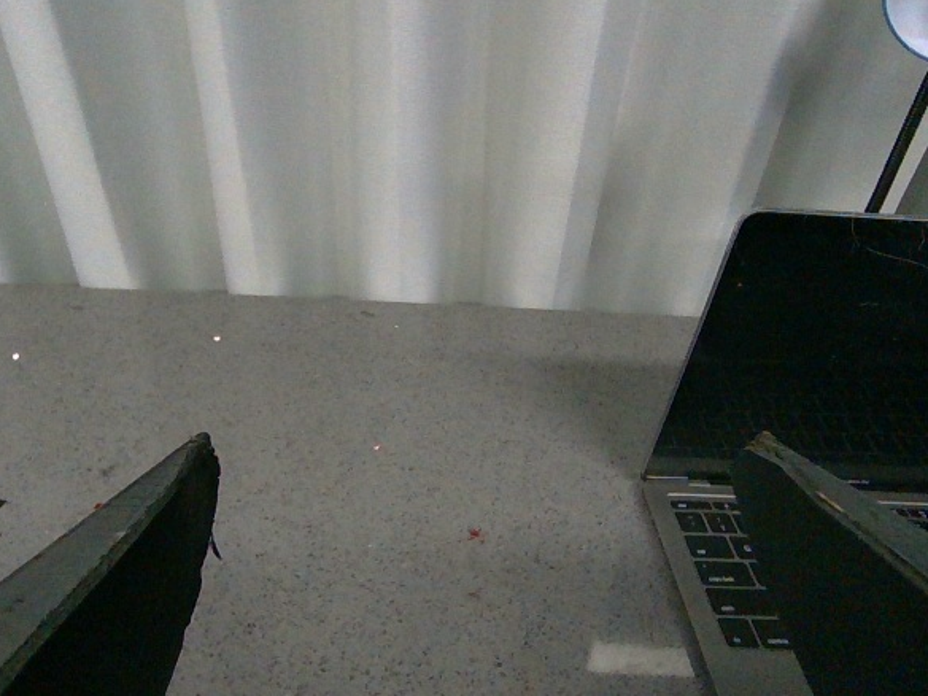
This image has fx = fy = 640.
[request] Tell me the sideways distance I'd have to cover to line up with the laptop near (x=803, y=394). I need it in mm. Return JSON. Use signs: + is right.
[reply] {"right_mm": 226}
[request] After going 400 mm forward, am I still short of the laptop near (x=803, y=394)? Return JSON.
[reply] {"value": false}
